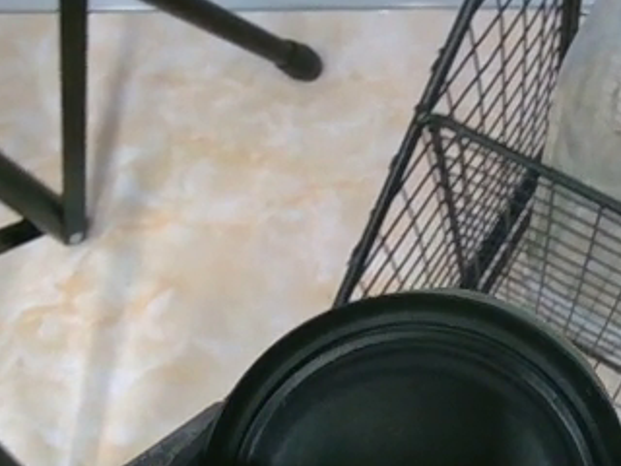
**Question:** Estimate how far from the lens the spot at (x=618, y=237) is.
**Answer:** 20.8 cm.

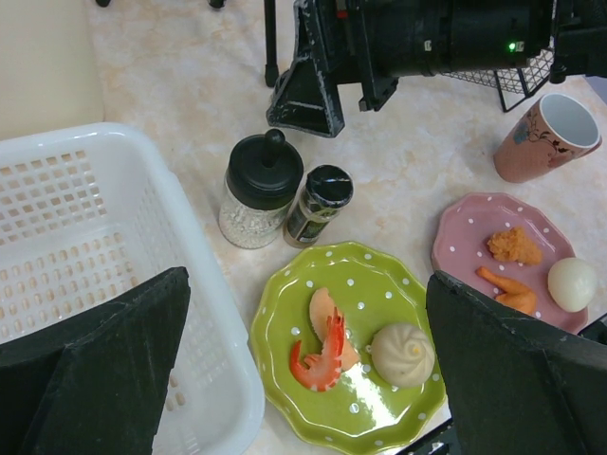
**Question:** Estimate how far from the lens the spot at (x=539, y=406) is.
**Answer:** 7.7 cm.

